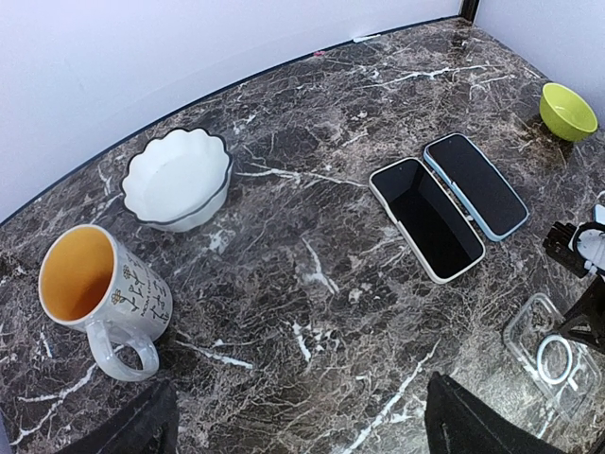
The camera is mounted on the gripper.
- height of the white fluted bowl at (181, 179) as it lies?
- It's 45 mm tall.
